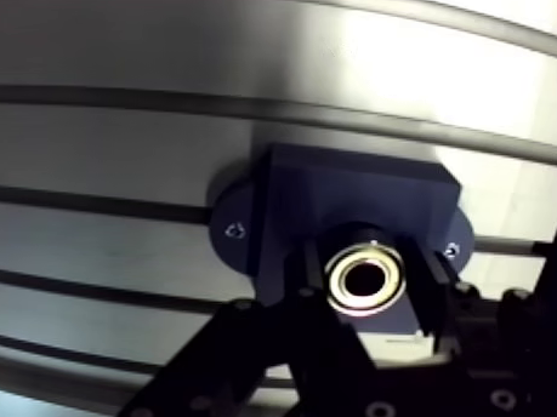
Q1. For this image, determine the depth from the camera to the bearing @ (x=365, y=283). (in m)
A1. 0.179m

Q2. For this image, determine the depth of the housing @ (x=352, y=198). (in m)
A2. 0.173m

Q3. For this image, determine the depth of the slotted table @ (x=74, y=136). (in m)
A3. 0.187m

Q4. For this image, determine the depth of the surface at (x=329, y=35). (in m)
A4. 0.171m

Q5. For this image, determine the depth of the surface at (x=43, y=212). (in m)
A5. 0.203m

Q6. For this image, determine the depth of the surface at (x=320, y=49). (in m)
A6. 0.173m

